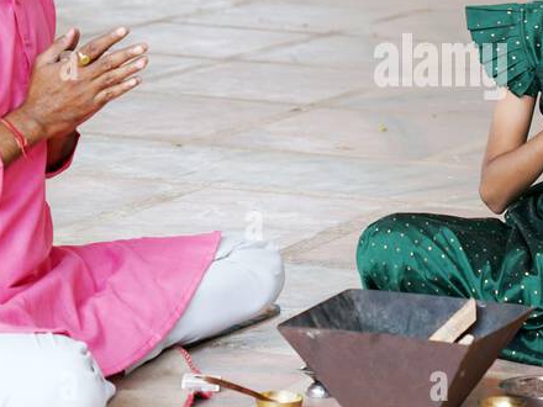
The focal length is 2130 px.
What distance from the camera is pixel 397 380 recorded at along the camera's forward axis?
3506mm

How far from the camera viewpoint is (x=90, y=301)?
12.9ft

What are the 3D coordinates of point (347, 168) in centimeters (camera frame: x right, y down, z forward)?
(20, -9, 566)

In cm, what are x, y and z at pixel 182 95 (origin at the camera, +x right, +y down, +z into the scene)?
(-28, -33, 663)

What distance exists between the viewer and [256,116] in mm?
6315

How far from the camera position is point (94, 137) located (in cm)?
604

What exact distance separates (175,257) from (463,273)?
560 millimetres

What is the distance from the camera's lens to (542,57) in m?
4.14

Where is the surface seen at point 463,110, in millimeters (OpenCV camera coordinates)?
(583, -283, 6452)

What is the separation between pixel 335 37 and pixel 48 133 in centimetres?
415

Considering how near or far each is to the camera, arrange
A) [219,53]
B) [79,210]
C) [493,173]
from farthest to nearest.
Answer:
[219,53] → [79,210] → [493,173]

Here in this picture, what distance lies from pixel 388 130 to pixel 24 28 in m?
2.54

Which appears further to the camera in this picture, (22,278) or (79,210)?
(79,210)

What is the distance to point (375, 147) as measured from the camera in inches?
233

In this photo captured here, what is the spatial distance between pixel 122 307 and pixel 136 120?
2.35 meters

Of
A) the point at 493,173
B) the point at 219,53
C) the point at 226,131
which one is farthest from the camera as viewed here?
the point at 219,53

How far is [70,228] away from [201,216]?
1.06 ft

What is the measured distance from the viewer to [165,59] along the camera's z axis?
285 inches

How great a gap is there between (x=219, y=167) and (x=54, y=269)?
5.86ft

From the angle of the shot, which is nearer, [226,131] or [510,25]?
[510,25]

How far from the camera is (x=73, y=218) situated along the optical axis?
5.09 metres

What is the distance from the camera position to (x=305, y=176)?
18.2 ft

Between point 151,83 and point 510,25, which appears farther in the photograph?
point 151,83
